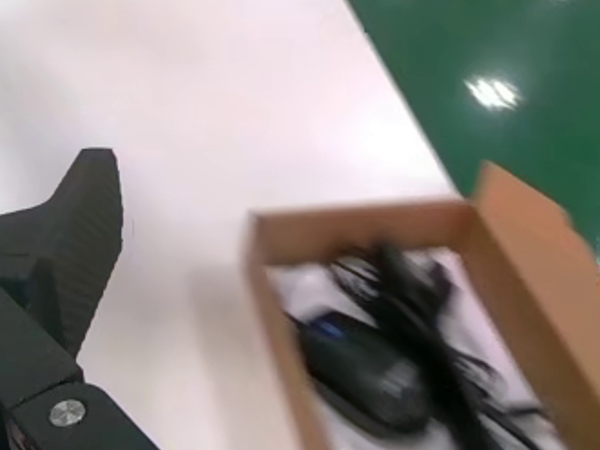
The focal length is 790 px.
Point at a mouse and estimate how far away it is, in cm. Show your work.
Position in the image: (361, 369)
Edges: (300, 320), (427, 431)
Size in pixels = sqrt((427 - 300)^2 + (431 - 320)^2) = 169 px
True size ≈ 10.5 cm
Depth = focal length * true size / size in pixels = 790 * 10.5 / 169 = 49.1 cm
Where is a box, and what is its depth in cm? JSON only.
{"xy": [557, 283], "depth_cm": 54.0}
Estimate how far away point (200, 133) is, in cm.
67.1
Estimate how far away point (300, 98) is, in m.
0.727
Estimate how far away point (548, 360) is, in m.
0.509
